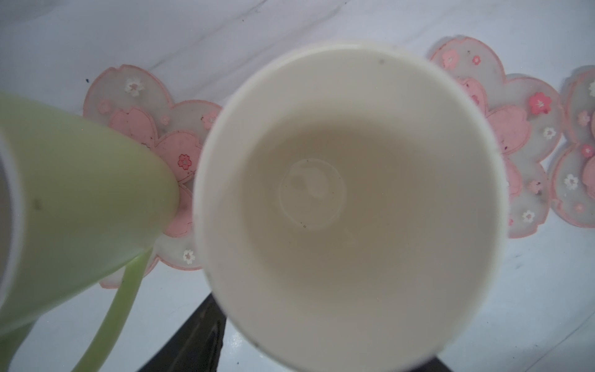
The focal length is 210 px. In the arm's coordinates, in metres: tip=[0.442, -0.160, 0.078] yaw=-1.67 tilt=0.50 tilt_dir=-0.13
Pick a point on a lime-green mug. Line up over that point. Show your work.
Lime-green mug: at (81, 203)
Spot straight below the gripper: (290, 254)
Gap right in the image ≈ -0.073 m
Gap up in the image ≈ 0.043 m
Image right, in the arm's axes = (cos(yaw), sin(yaw)) = (cos(-1.67), sin(-1.67)) = (-0.099, -0.995)
Image up, in the arm's axes = (-sin(yaw), cos(yaw)) = (0.995, -0.099)
Move = gap right × image right + gap up × image up = -0.073 × (-0.099, -0.995) + 0.043 × (0.995, -0.099) = (0.050, 0.068) m
Target = tip + move = (0.442, -0.160) + (0.050, 0.068) = (0.492, -0.092) m
Length of the move = √(0.050² + 0.068²) = 0.084 m
Lined up before moving (within 0.02 m)? 0.084 ≥ 0.02, so no
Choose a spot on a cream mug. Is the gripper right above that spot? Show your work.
Cream mug: at (362, 291)
Spot straight below the gripper: (290, 254)
Gap right in the image ≈ 0.026 m
Gap up in the image ≈ 0.012 m, ignoring height (the point only appears below the landing spot because of the viewpoint)
Image right, in the arm's axes = (cos(yaw), sin(yaw)) = (cos(-1.67), sin(-1.67)) = (-0.099, -0.995)
Image up, in the arm's axes = (-sin(yaw), cos(yaw)) = (0.995, -0.099)
Move = gap right × image right + gap up × image up = 0.026 × (-0.099, -0.995) + 0.012 × (0.995, -0.099) = (0.009, -0.027) m
Target = tip + move = (0.442, -0.160) + (0.009, -0.027) = (0.451, -0.187) m
Length of the move = √(0.009² + (-0.027)²) = 0.028 m
Lined up (within 0.02 m)? 0.028 ≥ 0.02, so no
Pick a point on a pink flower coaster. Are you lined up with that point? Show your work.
Pink flower coaster: at (519, 105)
Spot straight below the gripper: (290, 254)
Gap right in the image ≈ 0.183 m
Gap up in the image ≈ 0.110 m
Image right, in the arm's axes = (cos(yaw), sin(yaw)) = (cos(-1.67), sin(-1.67)) = (-0.099, -0.995)
Image up, in the arm's axes = (-sin(yaw), cos(yaw)) = (0.995, -0.099)
Move = gap right × image right + gap up × image up = 0.183 × (-0.099, -0.995) + 0.110 × (0.995, -0.099) = (0.091, -0.193) m
Target = tip + move = (0.442, -0.160) + (0.091, -0.193) = (0.533, -0.353) m
Length of the move = √(0.091² + (-0.193)²) = 0.213 m
Lined up (within 0.02 m)? 0.213 ≥ 0.02, so no
